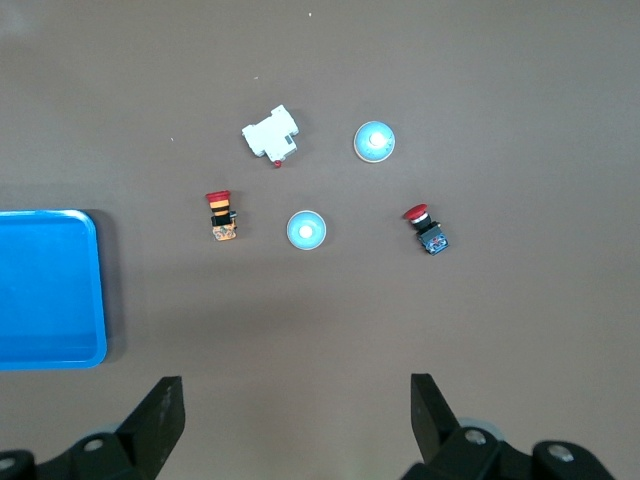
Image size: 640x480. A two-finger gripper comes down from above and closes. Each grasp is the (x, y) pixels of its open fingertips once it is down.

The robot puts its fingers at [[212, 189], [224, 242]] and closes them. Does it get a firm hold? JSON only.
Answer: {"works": true}

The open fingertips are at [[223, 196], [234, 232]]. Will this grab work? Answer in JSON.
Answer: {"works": false, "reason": "too_narrow"}

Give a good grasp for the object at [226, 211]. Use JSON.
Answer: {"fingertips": [[208, 217], [243, 212]]}

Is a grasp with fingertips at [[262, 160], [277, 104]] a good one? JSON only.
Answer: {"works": true}

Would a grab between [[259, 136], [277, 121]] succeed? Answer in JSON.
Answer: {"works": false, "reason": "too_narrow"}

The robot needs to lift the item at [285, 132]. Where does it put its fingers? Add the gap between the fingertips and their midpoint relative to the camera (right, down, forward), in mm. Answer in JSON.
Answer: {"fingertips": [[255, 159], [298, 121]], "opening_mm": 90, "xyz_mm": [-72, -160, 615]}

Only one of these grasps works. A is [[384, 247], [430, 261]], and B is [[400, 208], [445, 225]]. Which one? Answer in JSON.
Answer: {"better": "B", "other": "misses"}

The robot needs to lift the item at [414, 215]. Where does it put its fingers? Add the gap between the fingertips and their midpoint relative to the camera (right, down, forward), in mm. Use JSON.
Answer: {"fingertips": [[409, 237], [441, 219]], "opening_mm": 59, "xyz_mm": [168, -21, 629]}

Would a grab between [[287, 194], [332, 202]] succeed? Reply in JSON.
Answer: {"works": false, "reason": "misses"}

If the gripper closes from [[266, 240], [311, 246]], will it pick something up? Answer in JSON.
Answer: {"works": false, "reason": "finger_hits_object"}

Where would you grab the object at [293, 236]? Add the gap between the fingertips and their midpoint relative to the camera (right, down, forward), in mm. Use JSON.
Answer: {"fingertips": [[285, 217], [328, 241]], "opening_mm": 81, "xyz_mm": [-25, -19, 630]}

